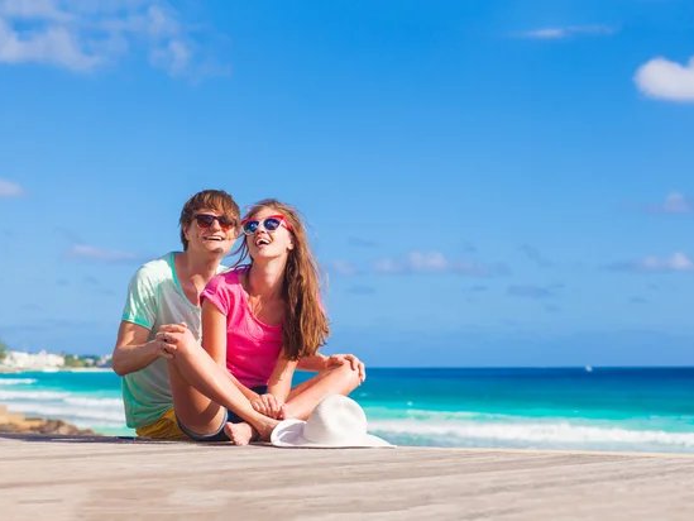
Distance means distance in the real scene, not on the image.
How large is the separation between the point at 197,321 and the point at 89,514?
256 cm

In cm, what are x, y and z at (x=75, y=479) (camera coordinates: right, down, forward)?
(-81, 66, 323)

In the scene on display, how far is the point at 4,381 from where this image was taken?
226 ft

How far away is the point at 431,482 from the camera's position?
3.12 m

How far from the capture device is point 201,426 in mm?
4672

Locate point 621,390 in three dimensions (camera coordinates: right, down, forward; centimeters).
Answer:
(1034, 488, 4059)

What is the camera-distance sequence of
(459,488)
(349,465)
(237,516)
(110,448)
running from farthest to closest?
(110,448) > (349,465) > (459,488) > (237,516)

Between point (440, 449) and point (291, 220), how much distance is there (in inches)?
52.6

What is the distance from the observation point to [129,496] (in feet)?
9.30

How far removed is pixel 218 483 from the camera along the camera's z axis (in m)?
3.11

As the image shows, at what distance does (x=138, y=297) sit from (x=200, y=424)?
26.0 inches

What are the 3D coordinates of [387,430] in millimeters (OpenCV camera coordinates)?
(871, 3660, 23214)

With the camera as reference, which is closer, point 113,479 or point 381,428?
point 113,479

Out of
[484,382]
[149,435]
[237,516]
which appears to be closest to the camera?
[237,516]

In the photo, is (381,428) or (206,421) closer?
(206,421)

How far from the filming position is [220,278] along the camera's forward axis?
4785mm

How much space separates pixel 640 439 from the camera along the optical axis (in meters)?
21.4

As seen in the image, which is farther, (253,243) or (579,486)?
(253,243)

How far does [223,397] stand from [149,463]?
0.76 m

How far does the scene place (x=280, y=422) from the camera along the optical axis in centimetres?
458

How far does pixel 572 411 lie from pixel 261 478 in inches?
1111

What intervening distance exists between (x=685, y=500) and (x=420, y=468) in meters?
1.01

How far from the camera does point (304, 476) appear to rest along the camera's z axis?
330cm
